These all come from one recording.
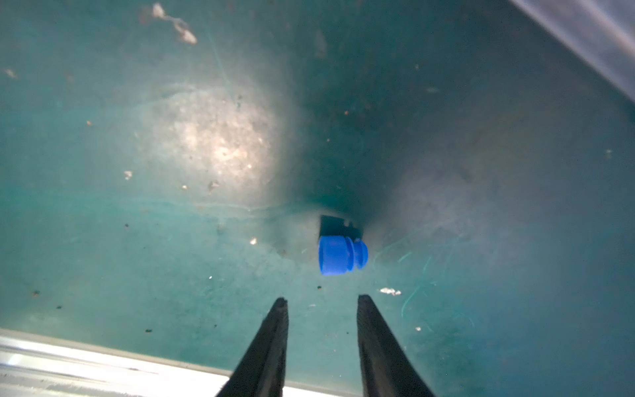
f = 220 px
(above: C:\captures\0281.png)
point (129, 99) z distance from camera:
74 mm.
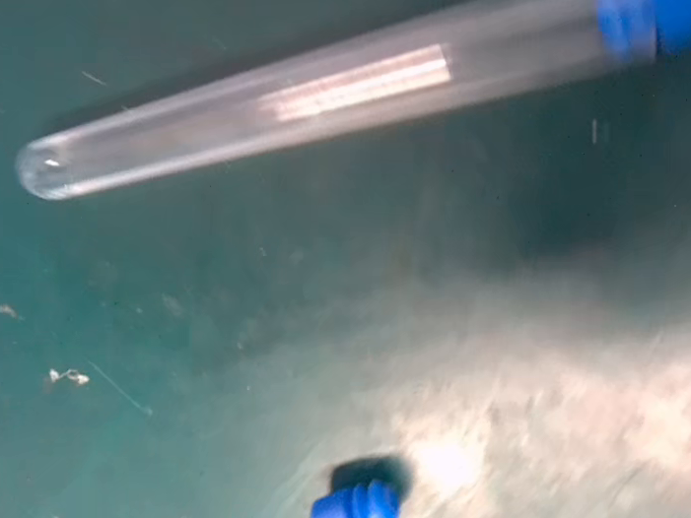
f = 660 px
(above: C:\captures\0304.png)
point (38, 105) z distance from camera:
184 mm.
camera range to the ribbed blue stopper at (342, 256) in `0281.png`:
93 mm.
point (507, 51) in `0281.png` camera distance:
68 mm.
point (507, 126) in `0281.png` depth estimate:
80 mm.
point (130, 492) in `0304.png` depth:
200 mm.
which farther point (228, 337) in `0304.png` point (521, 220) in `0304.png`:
Point (228, 337) in `0304.png`.
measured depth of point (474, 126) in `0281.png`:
80 mm.
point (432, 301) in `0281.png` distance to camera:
127 mm.
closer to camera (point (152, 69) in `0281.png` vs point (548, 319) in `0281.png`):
Point (152, 69) in `0281.png`.
